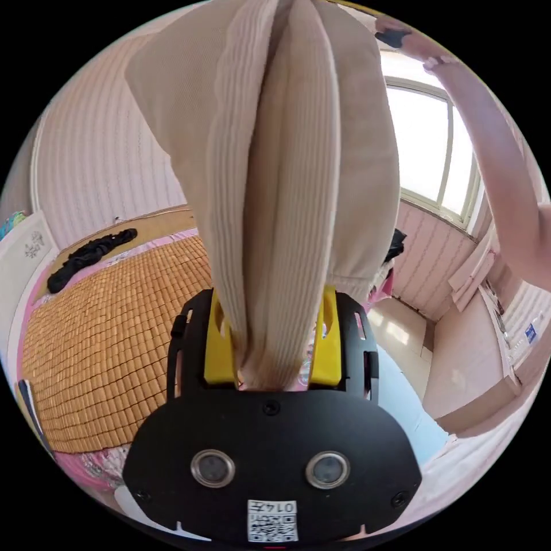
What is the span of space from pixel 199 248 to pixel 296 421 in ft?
3.499

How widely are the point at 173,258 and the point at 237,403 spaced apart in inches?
40.30

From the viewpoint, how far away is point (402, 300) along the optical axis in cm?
176.3

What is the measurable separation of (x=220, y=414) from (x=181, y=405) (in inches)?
0.62

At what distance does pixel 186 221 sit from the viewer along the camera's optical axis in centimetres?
141.2

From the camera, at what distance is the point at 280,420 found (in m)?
0.042

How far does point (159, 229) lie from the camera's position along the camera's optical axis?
4.157ft

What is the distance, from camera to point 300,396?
1.95 inches

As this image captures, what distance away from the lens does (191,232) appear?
3.771 feet

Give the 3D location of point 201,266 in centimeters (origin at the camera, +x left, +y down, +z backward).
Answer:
(41.5, -8.1, -80.9)

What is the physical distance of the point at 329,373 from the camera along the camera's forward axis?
6.2 centimetres

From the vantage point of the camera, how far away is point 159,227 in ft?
4.298

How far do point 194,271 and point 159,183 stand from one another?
166.6 cm

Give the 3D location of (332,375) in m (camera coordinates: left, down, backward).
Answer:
(-0.023, 0.041, -0.062)

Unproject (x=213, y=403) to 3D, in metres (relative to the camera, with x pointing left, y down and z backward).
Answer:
(0.023, 0.044, -0.045)

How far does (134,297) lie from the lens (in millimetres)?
576

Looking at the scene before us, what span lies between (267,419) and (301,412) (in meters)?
0.012
